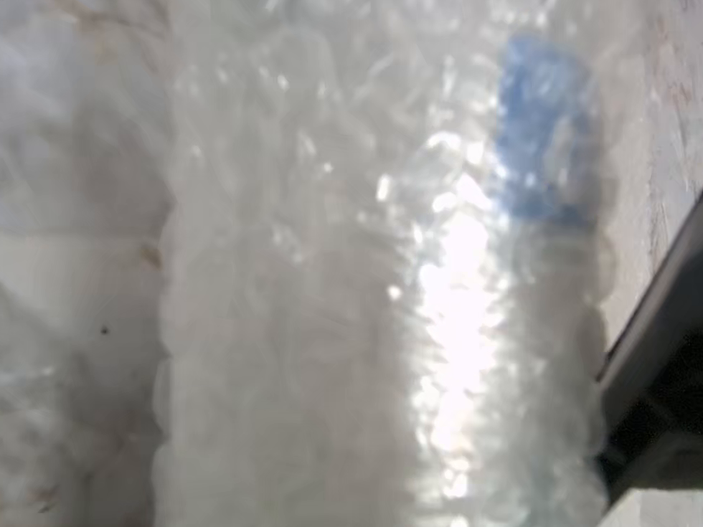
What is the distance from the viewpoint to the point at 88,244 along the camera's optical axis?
86mm

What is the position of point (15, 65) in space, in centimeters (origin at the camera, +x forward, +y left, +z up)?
(8.2, 5.2, 2.8)

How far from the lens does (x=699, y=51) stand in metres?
0.440

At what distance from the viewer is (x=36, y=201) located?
0.268 feet

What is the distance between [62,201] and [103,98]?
0.061ft

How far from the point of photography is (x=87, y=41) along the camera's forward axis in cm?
8.9

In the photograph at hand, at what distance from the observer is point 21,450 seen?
0.253 ft

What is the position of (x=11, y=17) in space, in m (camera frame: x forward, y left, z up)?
(0.082, 0.052, 0.035)

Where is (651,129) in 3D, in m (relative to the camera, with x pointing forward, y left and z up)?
(0.326, -0.207, 0.085)

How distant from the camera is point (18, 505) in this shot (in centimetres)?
7.6

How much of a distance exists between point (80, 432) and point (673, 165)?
41.5cm

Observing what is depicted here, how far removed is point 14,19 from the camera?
82 millimetres

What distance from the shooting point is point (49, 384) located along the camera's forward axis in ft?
0.263

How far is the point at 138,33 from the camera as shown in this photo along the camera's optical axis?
0.095 m
